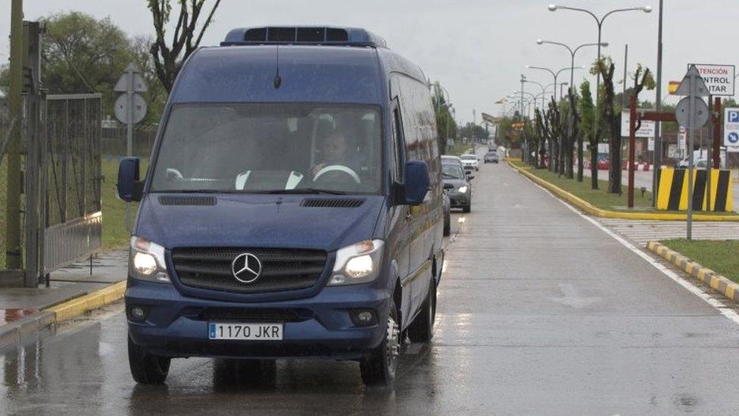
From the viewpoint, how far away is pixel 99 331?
1347 cm

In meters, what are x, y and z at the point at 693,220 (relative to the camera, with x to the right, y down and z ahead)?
(8.00, 0.32, 37.00)

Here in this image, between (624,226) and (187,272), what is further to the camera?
(624,226)

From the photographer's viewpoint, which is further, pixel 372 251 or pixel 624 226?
pixel 624 226

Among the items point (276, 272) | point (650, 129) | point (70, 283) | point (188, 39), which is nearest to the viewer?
point (276, 272)

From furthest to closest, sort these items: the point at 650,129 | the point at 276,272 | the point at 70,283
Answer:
1. the point at 650,129
2. the point at 70,283
3. the point at 276,272

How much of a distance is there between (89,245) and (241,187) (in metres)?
8.13

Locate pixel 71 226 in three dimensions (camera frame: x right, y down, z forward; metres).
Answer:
(-3.41, 0.22, 17.17)

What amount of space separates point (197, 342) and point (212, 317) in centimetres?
19

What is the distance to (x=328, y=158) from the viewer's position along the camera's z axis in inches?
411

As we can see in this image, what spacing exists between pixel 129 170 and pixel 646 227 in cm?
2459

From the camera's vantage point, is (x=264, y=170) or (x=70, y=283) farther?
(x=70, y=283)

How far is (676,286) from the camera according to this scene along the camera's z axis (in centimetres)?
1895

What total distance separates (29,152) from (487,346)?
619 centimetres

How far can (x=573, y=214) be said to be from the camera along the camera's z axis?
41031 mm

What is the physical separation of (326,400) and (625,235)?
71.1 ft

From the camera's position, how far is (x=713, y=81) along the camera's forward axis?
42781 millimetres

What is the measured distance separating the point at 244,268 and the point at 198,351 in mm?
638

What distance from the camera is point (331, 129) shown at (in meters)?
10.6

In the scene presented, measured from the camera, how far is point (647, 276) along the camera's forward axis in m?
20.4

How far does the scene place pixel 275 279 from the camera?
9445 mm

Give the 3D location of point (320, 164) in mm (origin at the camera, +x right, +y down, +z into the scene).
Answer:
(-339, -304, 10398)

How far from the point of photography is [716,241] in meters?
26.6
